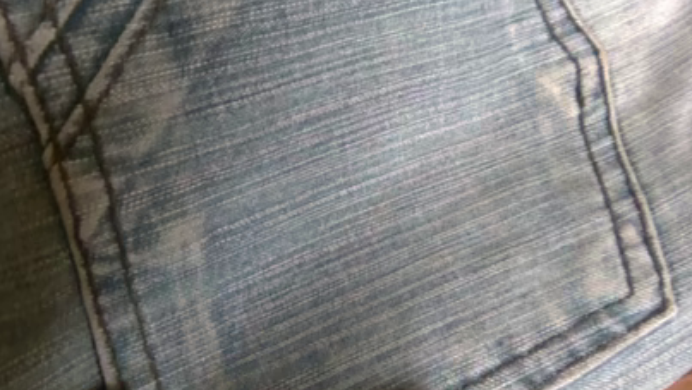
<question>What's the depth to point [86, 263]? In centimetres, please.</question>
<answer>The depth is 8.1 centimetres.</answer>
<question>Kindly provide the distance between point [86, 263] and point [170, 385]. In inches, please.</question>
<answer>Somewhere around 0.9 inches.</answer>
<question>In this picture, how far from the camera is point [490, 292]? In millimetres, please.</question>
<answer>The depth is 109 millimetres.</answer>
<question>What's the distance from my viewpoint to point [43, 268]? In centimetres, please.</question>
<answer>About 7.8 centimetres from the camera.</answer>
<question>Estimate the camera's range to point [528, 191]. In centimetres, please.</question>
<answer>It's 11.5 centimetres away.</answer>
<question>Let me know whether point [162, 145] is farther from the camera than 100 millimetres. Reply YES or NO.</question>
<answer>NO</answer>
